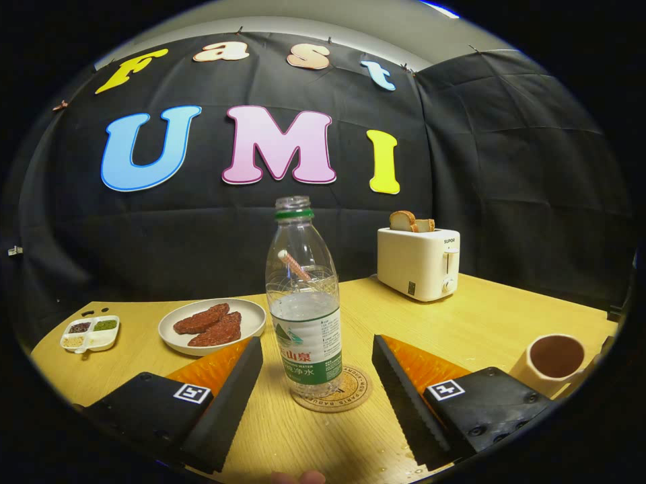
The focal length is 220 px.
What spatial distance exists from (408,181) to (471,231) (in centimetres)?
39.0

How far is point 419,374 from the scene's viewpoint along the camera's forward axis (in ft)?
0.272

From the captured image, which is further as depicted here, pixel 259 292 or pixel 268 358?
pixel 259 292

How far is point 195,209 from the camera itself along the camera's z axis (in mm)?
496

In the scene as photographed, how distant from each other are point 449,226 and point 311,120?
0.790m

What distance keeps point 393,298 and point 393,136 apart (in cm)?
75.8

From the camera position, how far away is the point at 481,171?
0.766 meters

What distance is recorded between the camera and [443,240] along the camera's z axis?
0.395 metres

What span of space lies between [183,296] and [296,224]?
20.32 inches

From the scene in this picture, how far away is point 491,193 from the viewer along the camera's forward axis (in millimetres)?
739

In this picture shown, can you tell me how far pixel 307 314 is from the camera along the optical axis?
0.524ft

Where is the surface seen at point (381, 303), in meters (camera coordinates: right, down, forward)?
(0.127, 0.151, 0.445)

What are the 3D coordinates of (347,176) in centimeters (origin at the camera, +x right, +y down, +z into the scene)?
(8.1, -25.1, 70.1)

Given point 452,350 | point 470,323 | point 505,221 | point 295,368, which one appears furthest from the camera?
point 505,221

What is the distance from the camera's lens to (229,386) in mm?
76

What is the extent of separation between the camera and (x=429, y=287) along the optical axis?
1.339ft

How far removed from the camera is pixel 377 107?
2.519 ft

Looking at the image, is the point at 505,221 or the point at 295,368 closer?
the point at 295,368

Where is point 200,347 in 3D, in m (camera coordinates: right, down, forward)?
(-0.169, 0.165, 0.238)

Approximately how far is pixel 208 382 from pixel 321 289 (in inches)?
4.36

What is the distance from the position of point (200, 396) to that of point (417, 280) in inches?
17.33

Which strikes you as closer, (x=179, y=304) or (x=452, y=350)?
(x=452, y=350)

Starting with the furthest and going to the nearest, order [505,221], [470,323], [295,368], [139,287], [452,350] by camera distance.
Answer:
1. [505,221]
2. [139,287]
3. [470,323]
4. [452,350]
5. [295,368]
